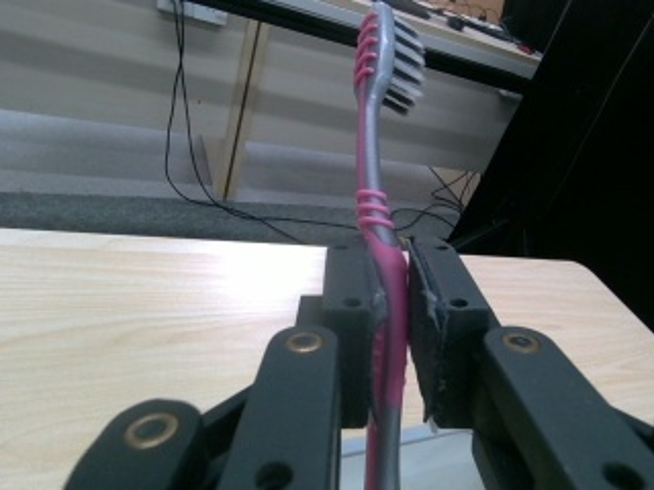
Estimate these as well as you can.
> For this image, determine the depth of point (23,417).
0.248 meters.
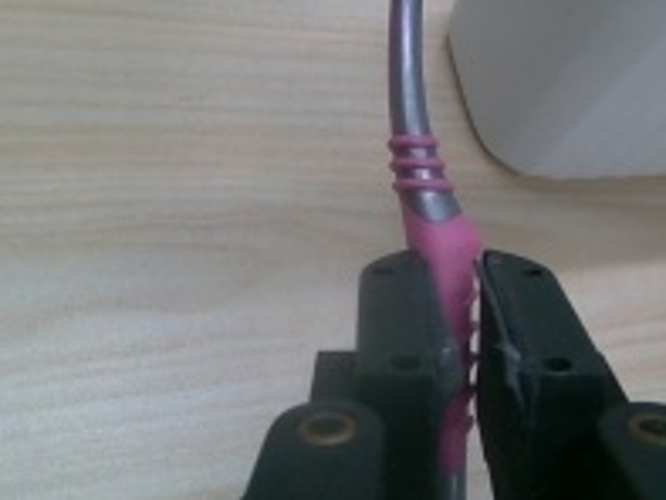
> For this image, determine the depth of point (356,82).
0.218 meters.
